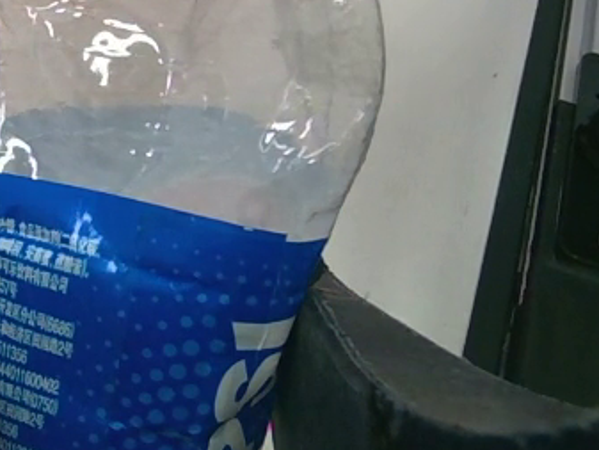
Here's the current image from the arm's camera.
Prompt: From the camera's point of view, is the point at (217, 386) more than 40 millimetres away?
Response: yep

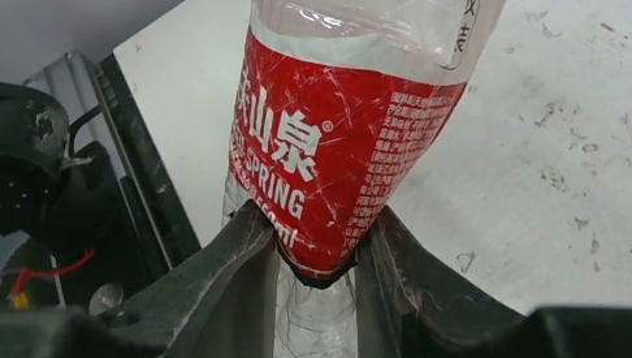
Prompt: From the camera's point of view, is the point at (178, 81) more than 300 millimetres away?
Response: yep

